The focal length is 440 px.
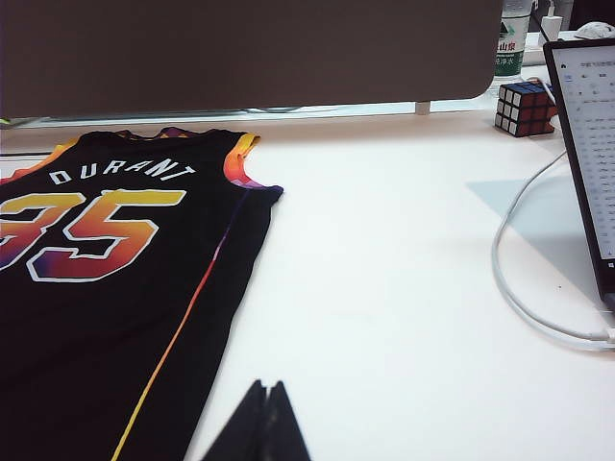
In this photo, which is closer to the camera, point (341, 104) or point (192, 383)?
point (192, 383)

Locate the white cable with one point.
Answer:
(496,254)

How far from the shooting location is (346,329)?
1.016 ft

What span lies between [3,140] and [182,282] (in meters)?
0.593

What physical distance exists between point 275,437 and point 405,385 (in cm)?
20.2

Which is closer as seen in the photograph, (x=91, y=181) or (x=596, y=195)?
(x=596, y=195)

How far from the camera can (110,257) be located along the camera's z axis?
15.82 inches

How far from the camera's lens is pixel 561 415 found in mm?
243

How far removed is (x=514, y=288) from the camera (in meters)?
0.337

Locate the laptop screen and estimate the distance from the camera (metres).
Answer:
(591, 144), 0.323 metres

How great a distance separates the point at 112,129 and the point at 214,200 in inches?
14.50

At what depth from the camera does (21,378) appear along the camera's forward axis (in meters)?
0.282

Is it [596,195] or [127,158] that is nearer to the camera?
[596,195]

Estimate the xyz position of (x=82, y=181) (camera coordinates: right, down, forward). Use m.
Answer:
(-0.295, -0.060, 0.562)

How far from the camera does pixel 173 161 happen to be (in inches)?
23.70

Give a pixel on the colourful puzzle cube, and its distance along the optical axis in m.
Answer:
(525, 108), 0.585 m

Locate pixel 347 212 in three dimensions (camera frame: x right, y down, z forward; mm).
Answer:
(36, -17, 455)

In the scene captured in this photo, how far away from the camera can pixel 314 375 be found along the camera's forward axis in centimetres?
27.8

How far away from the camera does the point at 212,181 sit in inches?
21.17

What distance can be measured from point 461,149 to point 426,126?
0.104m
